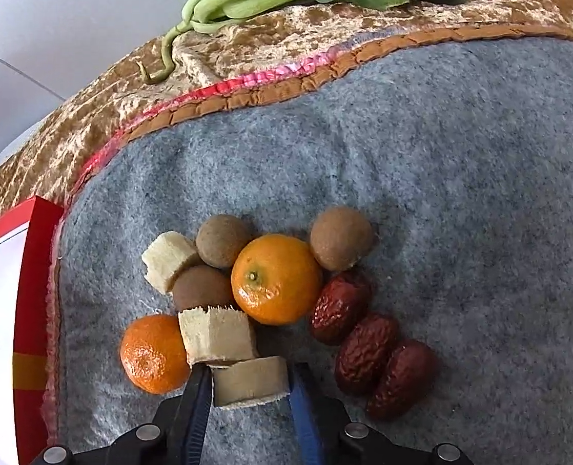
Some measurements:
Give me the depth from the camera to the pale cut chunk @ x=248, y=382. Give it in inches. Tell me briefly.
Somewhere near 3.8 inches.
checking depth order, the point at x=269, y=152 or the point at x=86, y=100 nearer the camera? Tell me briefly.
Looks like the point at x=269, y=152.
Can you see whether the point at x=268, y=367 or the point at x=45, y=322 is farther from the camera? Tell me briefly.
Probably the point at x=45, y=322.
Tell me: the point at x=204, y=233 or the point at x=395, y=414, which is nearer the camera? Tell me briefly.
The nearer one is the point at x=395, y=414.
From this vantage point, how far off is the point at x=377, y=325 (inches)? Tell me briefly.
3.8 inches or so.
